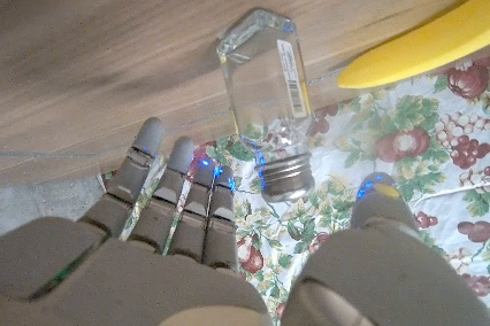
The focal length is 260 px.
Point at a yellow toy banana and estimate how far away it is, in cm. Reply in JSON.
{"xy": [456, 30], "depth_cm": 19.9}
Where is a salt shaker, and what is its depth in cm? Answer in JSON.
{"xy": [263, 105], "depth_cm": 14.0}
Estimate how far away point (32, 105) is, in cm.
17.6
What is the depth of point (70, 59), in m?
0.136
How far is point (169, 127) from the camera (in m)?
0.357
